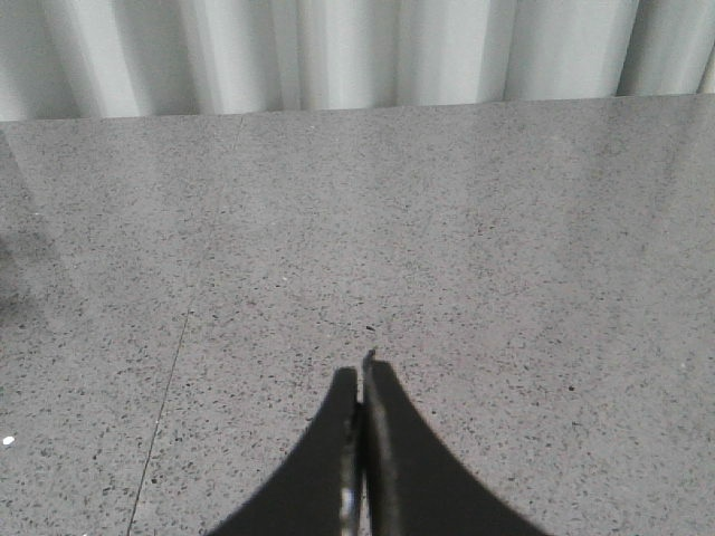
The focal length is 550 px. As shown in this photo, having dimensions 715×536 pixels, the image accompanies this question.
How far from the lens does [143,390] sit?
329mm

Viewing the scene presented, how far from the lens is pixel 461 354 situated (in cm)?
34.8

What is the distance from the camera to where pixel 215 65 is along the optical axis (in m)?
0.62

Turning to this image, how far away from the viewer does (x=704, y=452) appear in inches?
11.50

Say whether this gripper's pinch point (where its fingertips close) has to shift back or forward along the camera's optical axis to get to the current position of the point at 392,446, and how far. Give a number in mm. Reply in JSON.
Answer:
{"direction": "back", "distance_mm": 35}

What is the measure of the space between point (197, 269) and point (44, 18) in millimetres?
387

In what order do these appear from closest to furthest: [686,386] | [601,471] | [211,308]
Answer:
1. [601,471]
2. [686,386]
3. [211,308]

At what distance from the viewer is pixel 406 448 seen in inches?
3.17

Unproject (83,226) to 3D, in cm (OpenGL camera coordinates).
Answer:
(-22.7, 2.4, -46.6)

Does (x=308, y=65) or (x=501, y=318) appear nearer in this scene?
(x=501, y=318)

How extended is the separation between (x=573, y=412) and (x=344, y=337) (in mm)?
143

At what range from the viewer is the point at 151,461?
0.959ft

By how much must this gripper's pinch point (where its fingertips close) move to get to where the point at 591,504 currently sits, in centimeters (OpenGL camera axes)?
(11.3, -9.0, -15.5)

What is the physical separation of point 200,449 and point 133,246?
20.5cm

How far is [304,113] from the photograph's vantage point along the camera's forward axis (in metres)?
0.64

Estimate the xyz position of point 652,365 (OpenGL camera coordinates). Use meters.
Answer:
(0.183, -0.068, -0.339)

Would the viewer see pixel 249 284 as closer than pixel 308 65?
Yes

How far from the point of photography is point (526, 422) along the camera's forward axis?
1.010ft

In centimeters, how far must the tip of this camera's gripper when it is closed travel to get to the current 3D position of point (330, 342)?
24.2

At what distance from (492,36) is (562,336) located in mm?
398

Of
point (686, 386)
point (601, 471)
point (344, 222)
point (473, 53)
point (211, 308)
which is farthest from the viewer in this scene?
point (473, 53)

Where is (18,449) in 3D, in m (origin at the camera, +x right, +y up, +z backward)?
(-0.181, -0.105, -0.299)

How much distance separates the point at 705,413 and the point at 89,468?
1.104 feet

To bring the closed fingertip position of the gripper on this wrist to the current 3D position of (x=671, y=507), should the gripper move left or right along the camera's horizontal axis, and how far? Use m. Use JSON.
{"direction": "right", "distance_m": 0.152}

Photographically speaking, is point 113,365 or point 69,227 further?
point 69,227

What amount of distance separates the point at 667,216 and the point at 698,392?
19.2cm

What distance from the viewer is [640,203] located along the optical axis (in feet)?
1.57
